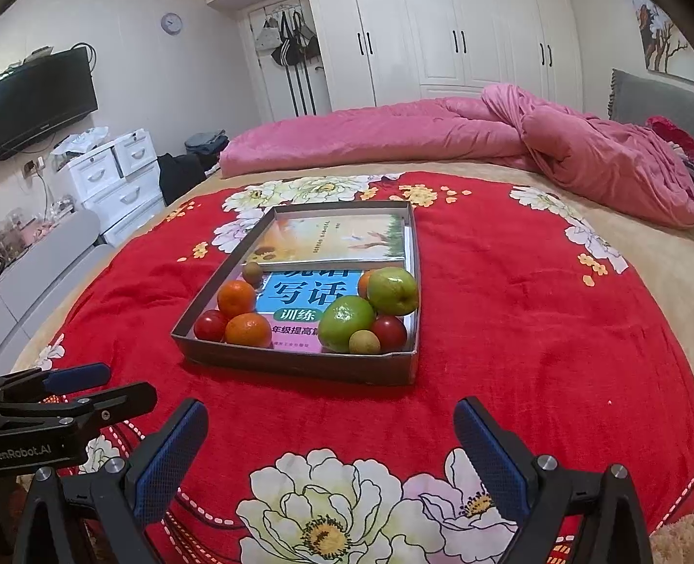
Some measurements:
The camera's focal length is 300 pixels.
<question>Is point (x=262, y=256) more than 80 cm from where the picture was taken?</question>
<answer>No</answer>
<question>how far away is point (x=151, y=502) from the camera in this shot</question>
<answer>Around 5.1 cm</answer>
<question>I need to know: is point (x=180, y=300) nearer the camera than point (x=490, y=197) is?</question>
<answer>Yes</answer>
